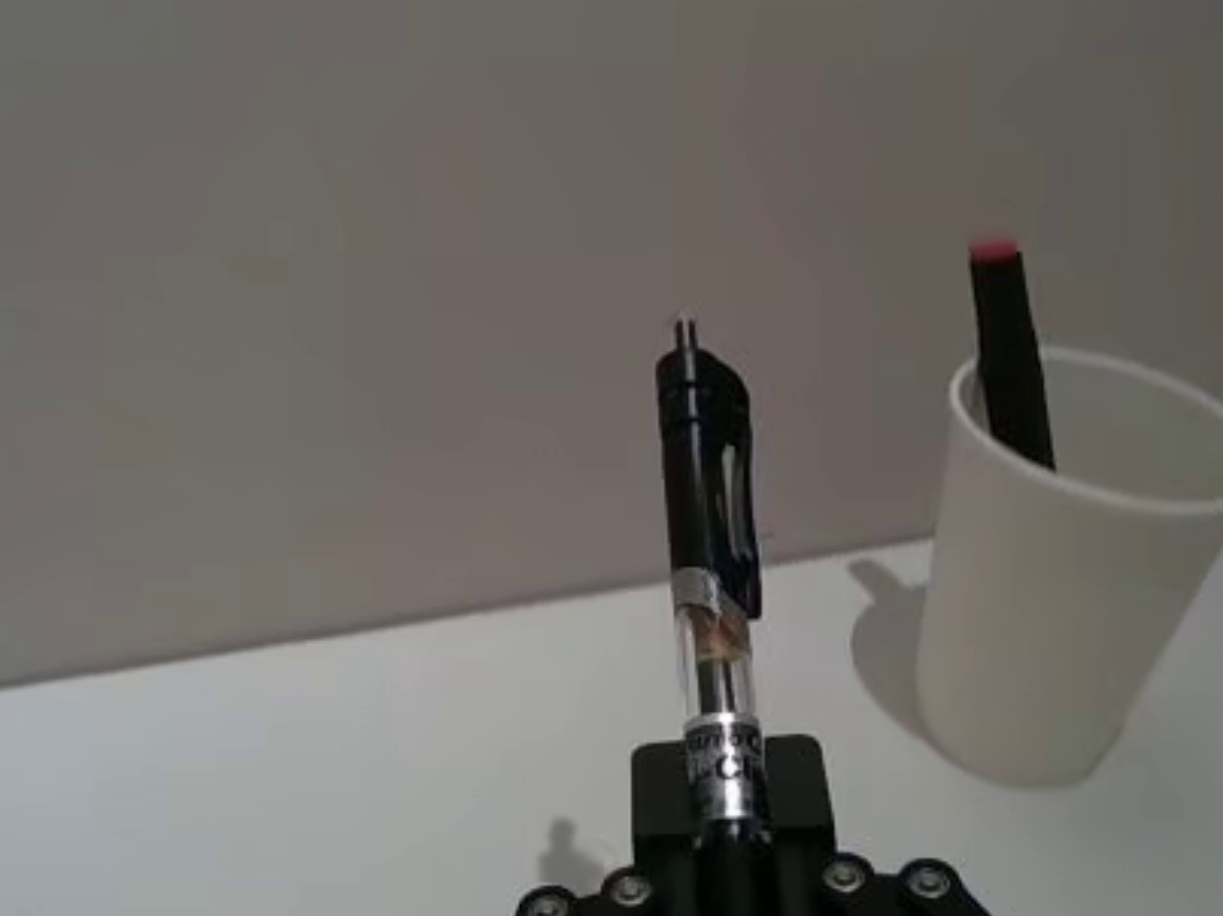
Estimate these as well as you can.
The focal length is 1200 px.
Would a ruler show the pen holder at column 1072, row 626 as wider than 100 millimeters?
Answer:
No.
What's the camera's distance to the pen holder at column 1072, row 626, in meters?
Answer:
Approx. 0.317 meters.
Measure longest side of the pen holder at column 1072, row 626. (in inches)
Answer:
Approx. 5.0 inches.
